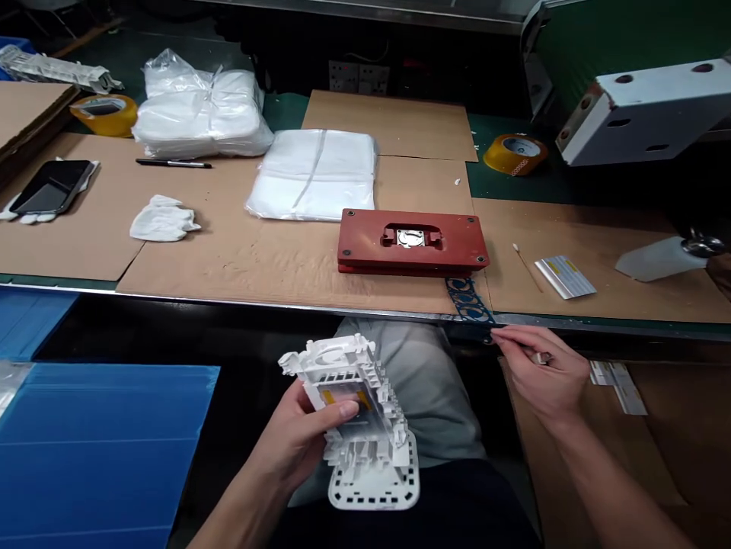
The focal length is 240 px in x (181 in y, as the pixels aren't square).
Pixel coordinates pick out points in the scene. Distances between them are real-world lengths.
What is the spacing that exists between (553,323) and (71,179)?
2.798ft

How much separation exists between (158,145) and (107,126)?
171 mm

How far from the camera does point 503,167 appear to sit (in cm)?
52.9

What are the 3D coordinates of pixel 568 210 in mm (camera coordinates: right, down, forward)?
(406, -168, 498)

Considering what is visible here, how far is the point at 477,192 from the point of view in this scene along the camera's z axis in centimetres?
49.8

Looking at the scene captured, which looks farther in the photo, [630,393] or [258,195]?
[630,393]

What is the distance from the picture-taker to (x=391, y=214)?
0.370 m

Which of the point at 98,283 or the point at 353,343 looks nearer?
the point at 353,343

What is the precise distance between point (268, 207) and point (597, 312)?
579 mm

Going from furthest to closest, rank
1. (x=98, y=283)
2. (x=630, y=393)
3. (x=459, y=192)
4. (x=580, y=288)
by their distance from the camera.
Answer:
(x=630, y=393) → (x=459, y=192) → (x=580, y=288) → (x=98, y=283)

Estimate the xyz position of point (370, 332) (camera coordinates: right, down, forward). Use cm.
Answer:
(0.9, 13.4, 42.4)

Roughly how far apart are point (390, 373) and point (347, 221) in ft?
1.049

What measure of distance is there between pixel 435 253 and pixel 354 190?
228 millimetres

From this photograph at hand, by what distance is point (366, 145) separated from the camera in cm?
51.2

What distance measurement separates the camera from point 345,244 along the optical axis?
33.6 centimetres

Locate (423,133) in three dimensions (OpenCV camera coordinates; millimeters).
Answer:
(131, -424, 558)

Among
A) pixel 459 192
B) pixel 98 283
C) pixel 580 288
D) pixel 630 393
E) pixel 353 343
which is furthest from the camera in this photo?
pixel 630 393

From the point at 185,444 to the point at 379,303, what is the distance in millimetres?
355

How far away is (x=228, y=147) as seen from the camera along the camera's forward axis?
45.7 cm

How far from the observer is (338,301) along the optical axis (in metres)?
0.360

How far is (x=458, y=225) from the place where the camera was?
368 millimetres

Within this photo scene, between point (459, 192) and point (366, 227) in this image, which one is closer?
point (366, 227)

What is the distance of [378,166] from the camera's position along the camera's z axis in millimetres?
509
